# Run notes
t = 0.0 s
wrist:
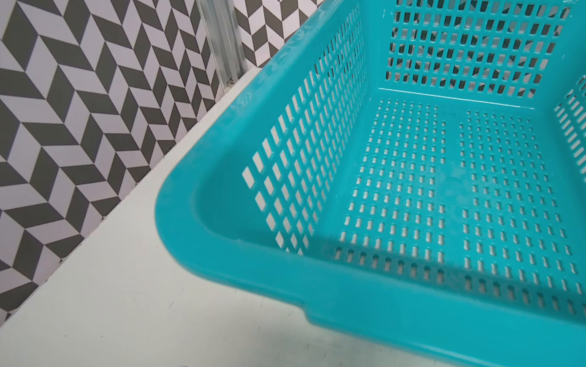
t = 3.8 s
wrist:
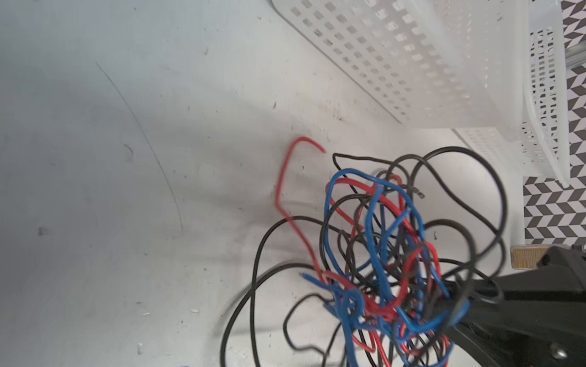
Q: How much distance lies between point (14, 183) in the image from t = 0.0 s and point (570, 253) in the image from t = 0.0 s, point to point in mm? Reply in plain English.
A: The distance is about 468 millimetres.
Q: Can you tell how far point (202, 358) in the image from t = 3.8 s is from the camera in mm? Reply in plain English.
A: 163 millimetres, roughly.
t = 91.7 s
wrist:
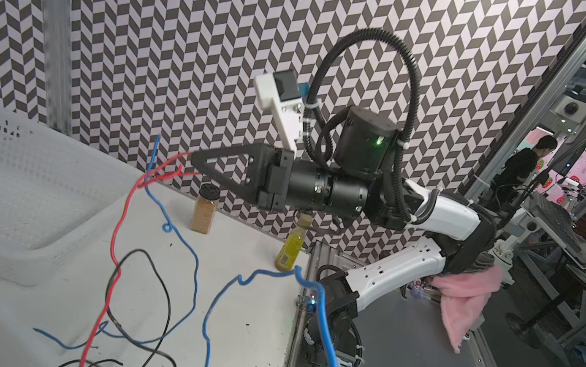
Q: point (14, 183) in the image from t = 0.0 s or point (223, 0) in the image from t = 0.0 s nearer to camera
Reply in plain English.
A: That's point (14, 183) in the image from t = 0.0 s.
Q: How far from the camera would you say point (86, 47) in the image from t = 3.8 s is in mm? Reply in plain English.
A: Approximately 165 millimetres.
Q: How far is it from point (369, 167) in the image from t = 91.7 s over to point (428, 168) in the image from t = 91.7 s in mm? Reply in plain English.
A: 464 millimetres or so.
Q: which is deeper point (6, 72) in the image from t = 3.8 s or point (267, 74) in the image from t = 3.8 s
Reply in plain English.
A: Point (267, 74) in the image from t = 3.8 s is farther.
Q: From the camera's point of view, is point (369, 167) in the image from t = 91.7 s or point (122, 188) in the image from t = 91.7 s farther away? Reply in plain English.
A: Looks like point (122, 188) in the image from t = 91.7 s.
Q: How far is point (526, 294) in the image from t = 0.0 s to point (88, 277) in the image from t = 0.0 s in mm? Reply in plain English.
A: I'd say 338 millimetres.
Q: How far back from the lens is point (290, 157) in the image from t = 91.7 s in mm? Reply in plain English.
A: Roughly 300 millimetres.
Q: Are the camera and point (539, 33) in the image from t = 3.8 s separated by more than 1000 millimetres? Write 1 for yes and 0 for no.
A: 0
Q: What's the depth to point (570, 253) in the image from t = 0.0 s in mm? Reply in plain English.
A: Depth: 194 millimetres.
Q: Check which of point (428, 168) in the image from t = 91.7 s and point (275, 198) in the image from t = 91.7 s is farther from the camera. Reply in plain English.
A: Point (428, 168) in the image from t = 91.7 s lies farther out.
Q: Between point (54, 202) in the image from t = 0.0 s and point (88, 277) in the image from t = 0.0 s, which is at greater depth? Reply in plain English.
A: It's point (54, 202) in the image from t = 0.0 s.
